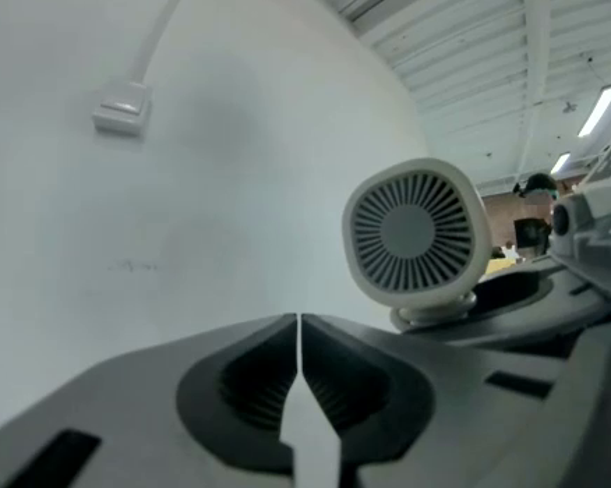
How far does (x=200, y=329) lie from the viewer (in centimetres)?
34.3

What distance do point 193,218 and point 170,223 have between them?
0.132 ft

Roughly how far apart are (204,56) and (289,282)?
0.564 meters

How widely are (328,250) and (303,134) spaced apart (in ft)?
1.103

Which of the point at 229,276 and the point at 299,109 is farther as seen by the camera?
the point at 299,109

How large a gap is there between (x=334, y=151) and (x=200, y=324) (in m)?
0.602

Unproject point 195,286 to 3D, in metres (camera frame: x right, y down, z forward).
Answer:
(-0.189, 0.078, 0.343)

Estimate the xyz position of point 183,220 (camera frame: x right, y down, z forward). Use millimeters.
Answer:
(-211, -35, 331)

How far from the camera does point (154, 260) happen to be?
11.73 inches

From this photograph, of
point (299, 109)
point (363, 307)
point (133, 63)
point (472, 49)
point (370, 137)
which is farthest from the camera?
point (472, 49)

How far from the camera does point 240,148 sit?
1.337 feet

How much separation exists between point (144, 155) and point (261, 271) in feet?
1.017

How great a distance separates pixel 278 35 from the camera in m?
0.489

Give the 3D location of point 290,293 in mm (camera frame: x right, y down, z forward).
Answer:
(-33, 115, 484)

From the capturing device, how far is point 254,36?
0.426 metres

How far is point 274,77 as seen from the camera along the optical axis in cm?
47.5

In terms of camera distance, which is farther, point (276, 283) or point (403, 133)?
point (403, 133)

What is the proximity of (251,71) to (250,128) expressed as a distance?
0.592ft

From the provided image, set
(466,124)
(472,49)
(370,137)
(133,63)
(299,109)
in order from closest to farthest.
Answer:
1. (133,63)
2. (299,109)
3. (370,137)
4. (472,49)
5. (466,124)

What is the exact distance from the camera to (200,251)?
0.351 metres

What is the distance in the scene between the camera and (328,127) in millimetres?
627

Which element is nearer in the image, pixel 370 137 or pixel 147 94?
pixel 147 94

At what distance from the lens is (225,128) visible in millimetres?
382
